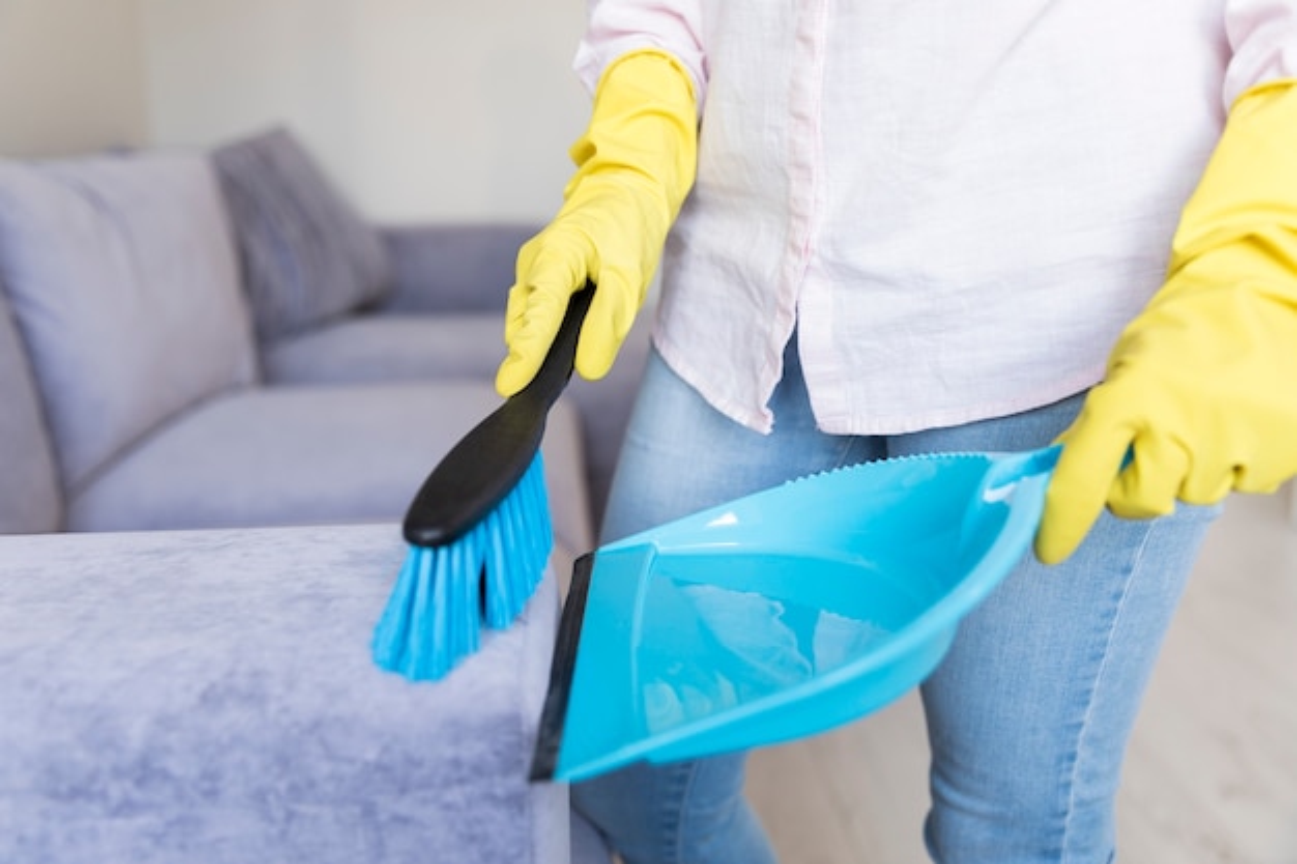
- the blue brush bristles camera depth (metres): 0.93
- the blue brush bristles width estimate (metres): 0.06
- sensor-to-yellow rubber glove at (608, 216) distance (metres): 1.21
